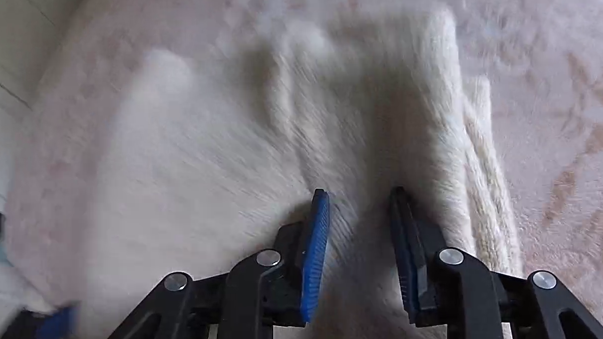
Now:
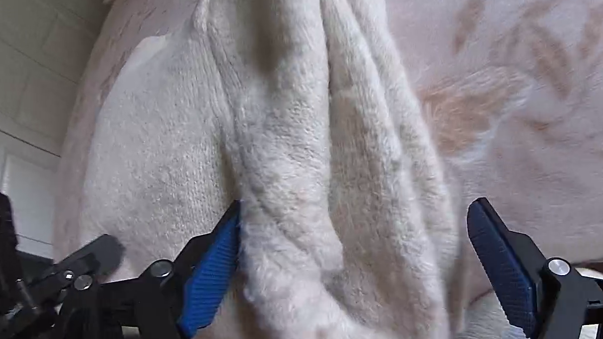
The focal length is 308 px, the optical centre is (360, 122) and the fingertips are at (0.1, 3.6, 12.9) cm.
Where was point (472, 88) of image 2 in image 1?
[549, 267]
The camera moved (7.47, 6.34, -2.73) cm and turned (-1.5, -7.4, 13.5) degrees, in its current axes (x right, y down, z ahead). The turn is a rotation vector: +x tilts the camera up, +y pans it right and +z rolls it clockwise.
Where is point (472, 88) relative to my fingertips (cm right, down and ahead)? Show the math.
Same point in image 1: (549, 267)
Lens distortion: too large to triangulate
Estimated depth ≈ 13.9 cm
Right of the camera ≈ 5.4 cm
Down from the camera ≈ -1.7 cm
Offset = (right, down, depth) − fingertips = (5.4, -1.7, 13.9) − (0.1, 3.6, 12.9) = (5.3, -5.3, 1.0) cm
If I closed now, would that point be between the fingertips? no
